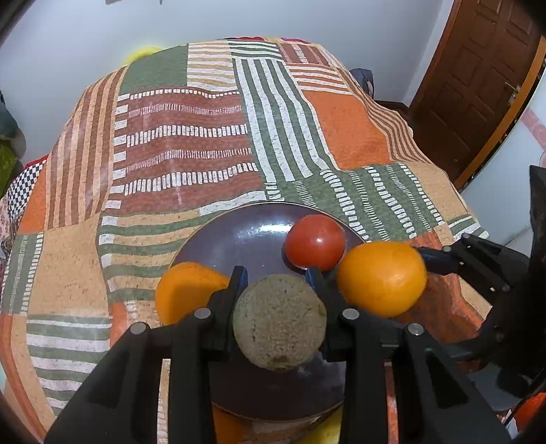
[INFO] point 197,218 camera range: 221 mm.
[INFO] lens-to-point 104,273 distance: 168 mm.
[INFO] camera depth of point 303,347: 61 mm.
